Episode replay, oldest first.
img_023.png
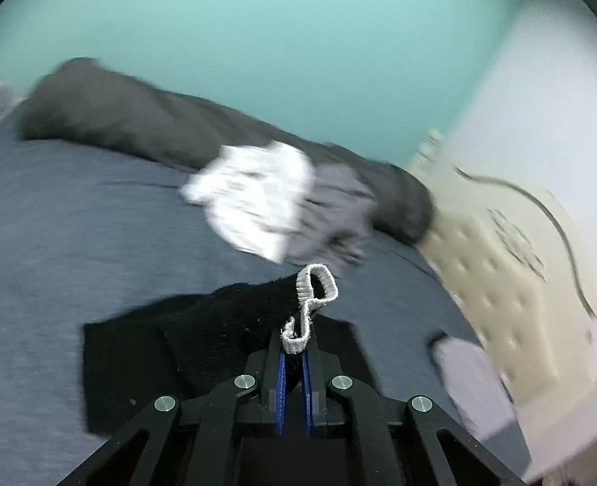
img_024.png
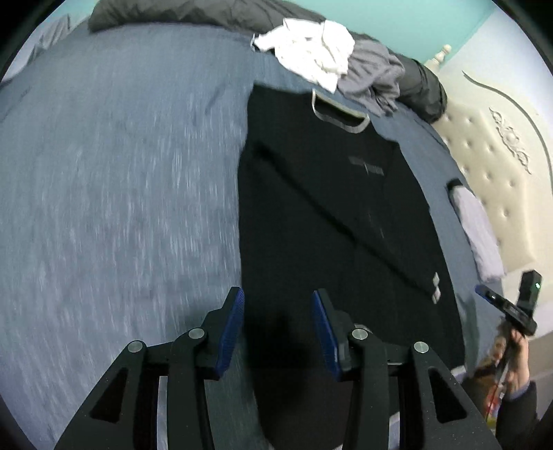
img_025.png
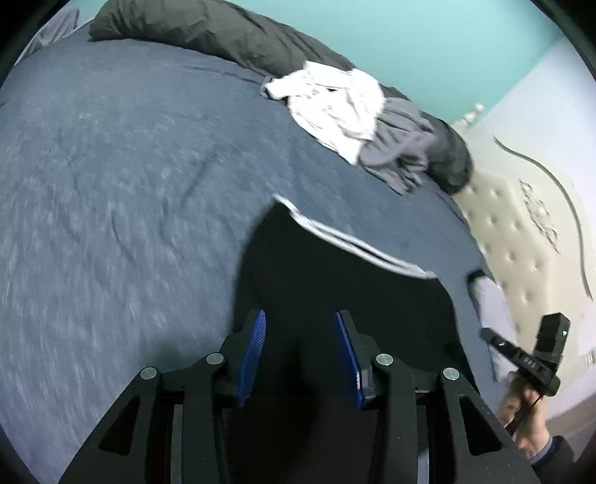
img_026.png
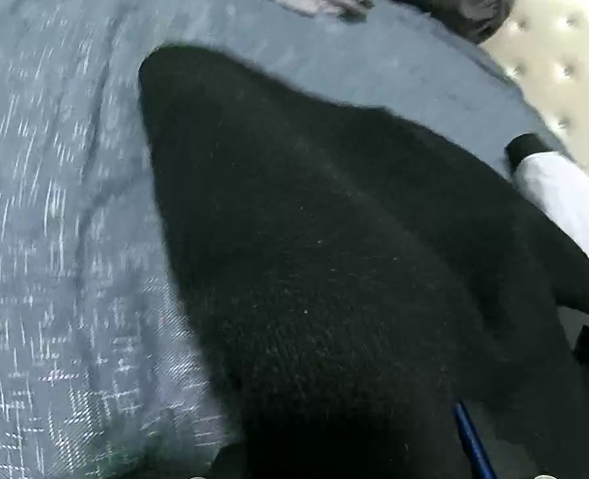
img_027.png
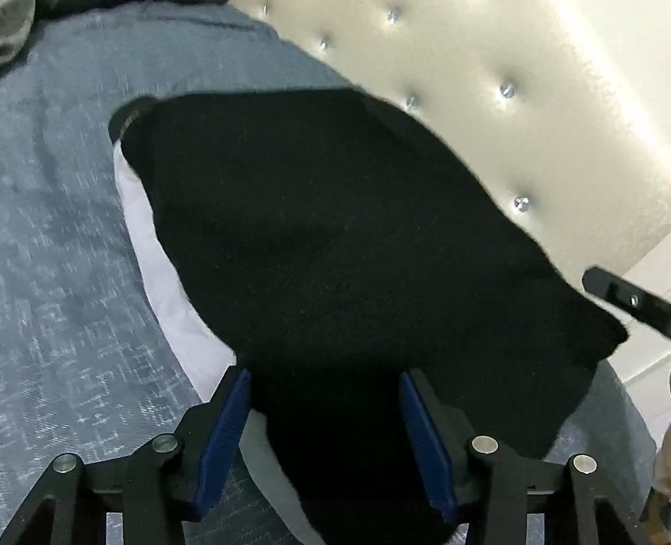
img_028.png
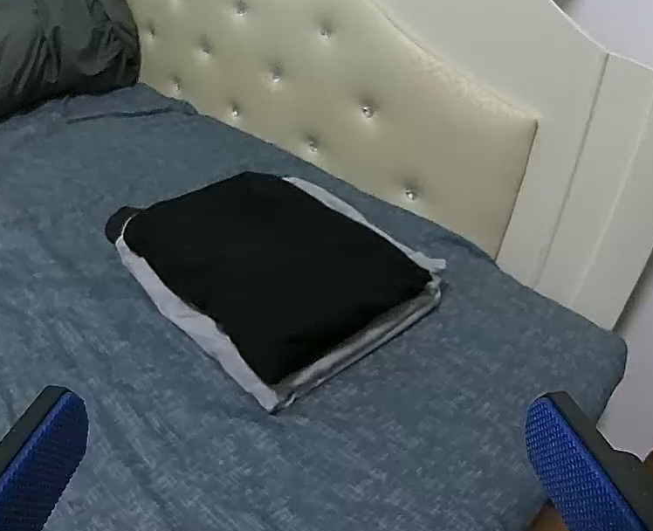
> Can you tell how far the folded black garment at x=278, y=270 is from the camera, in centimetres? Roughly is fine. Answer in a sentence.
The folded black garment at x=278, y=270 is at a depth of 56cm.
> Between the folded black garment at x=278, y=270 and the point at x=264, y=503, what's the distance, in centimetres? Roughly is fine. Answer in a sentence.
In the real scene, the folded black garment at x=278, y=270 and the point at x=264, y=503 are separated by 24cm, point to point.
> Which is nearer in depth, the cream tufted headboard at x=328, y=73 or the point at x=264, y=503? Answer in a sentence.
Of the point at x=264, y=503 and the cream tufted headboard at x=328, y=73, the one nearer the lens is the point at x=264, y=503.
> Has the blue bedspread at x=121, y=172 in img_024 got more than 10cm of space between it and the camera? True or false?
true
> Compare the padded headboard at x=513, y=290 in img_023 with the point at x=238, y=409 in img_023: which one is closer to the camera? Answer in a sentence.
Between the padded headboard at x=513, y=290 in img_023 and the point at x=238, y=409 in img_023, the one more in the foreground is the point at x=238, y=409 in img_023.
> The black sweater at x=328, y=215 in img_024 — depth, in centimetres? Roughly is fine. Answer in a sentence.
The camera is separated from the black sweater at x=328, y=215 in img_024 by 27cm.
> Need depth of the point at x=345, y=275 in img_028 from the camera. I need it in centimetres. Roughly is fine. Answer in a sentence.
Looking through the camera, the point at x=345, y=275 in img_028 is about 56cm away.
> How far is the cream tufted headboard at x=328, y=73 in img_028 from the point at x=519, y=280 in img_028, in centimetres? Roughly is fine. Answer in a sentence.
The cream tufted headboard at x=328, y=73 in img_028 and the point at x=519, y=280 in img_028 are 42cm apart.
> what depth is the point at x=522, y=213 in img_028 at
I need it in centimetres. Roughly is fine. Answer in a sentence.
Along the camera's viewing axis, the point at x=522, y=213 in img_028 is 70cm out.
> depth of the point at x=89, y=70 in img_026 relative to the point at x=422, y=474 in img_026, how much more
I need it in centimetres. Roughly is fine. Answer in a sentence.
From the camera, the point at x=89, y=70 in img_026 is more distant than the point at x=422, y=474 in img_026 by 17cm.
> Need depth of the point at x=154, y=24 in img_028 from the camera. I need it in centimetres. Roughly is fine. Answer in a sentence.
Along the camera's viewing axis, the point at x=154, y=24 in img_028 is 102cm out.
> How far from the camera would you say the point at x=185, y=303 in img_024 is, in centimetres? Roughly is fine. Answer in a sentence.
The point at x=185, y=303 in img_024 sits 17cm from the camera.
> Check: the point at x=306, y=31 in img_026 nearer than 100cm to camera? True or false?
true
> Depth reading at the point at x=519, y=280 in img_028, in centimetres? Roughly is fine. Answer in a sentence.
The distance from the camera to the point at x=519, y=280 in img_028 comes out to 69cm.
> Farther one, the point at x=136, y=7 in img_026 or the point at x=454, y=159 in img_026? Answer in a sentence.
In terms of distance to the camera, between the point at x=136, y=7 in img_026 and the point at x=454, y=159 in img_026 the larger belongs to the point at x=136, y=7 in img_026.
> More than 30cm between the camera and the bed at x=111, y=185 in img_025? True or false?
false
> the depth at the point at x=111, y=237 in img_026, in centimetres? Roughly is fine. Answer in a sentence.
The picture puts the point at x=111, y=237 in img_026 at a depth of 18cm.
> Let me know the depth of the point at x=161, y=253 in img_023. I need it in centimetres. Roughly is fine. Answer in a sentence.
The point at x=161, y=253 in img_023 has a depth from the camera of 49cm.
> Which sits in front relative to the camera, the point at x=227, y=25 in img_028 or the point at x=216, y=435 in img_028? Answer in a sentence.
Looking at the point at x=227, y=25 in img_028 and the point at x=216, y=435 in img_028, what sits nearer the lens is the point at x=216, y=435 in img_028.
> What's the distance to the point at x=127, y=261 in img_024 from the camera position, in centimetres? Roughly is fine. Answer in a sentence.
The point at x=127, y=261 in img_024 has a depth from the camera of 16cm.
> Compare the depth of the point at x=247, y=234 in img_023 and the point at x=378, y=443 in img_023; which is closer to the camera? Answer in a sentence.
Comparing the point at x=247, y=234 in img_023 and the point at x=378, y=443 in img_023, the smaller distance from the camera belongs to the point at x=378, y=443 in img_023.
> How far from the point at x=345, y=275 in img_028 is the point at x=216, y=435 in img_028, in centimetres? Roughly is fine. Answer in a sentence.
The vector from the point at x=216, y=435 in img_028 to the point at x=345, y=275 in img_028 has a length of 21cm.
